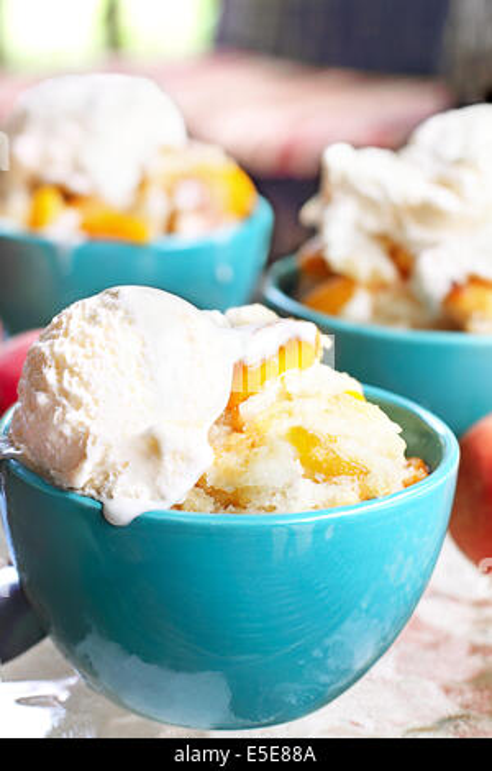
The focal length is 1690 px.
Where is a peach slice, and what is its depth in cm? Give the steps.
Pixel: (273, 368)
Opposite edges: (230, 396), (320, 340)
Size in the image = √((320 - 230)² + (396 - 340)²) = 106 px
True size ≈ 2.7 cm
Distance from the camera = focal length × true size / size in the image = 1690 × 2.7 / 106 = 43.0 cm
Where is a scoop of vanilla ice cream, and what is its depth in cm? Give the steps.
Pixel: (135, 392)
Opposite edges: (27, 461), (266, 310)
Size in the image = √((266 - 27)² + (461 - 310)²) = 283 px
True size ≈ 7.0 cm
Distance from the camera = focal length × true size / size in the image = 1690 × 7.0 / 283 = 41.8 cm
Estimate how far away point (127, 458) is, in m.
0.411
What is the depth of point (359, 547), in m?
0.415
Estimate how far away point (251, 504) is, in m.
0.419
